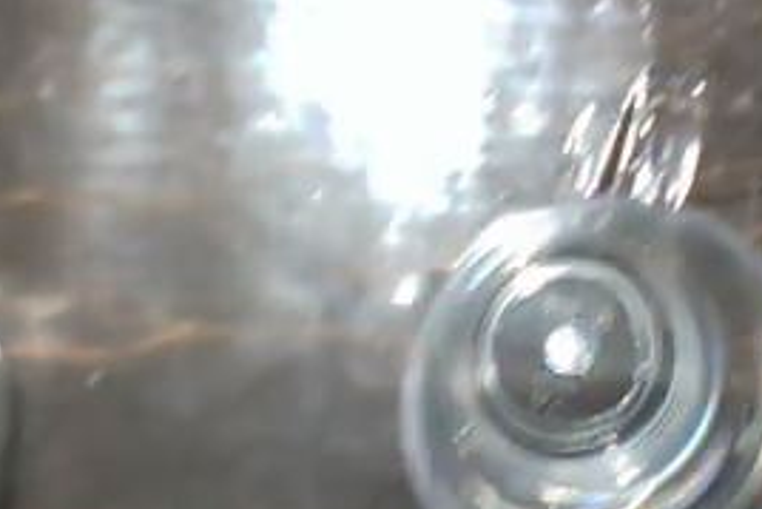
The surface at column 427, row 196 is 0.0 cm above the work surface.
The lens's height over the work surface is 40.8 cm.
